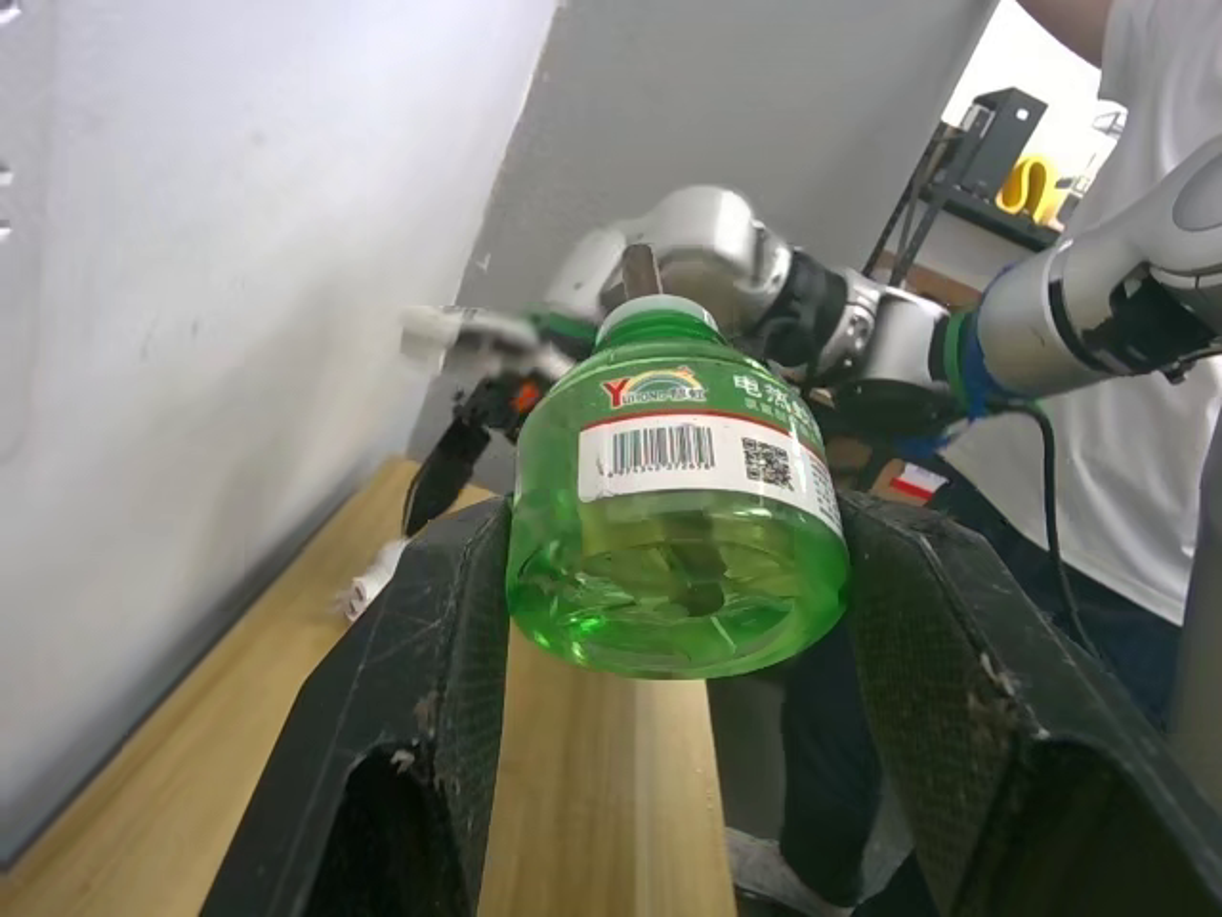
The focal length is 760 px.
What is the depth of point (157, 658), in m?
0.347
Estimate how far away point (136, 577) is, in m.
0.302
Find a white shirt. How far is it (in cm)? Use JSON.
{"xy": [1131, 434], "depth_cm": 74.6}
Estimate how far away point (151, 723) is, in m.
0.321
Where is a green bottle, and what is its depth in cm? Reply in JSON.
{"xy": [676, 545], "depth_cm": 8.3}
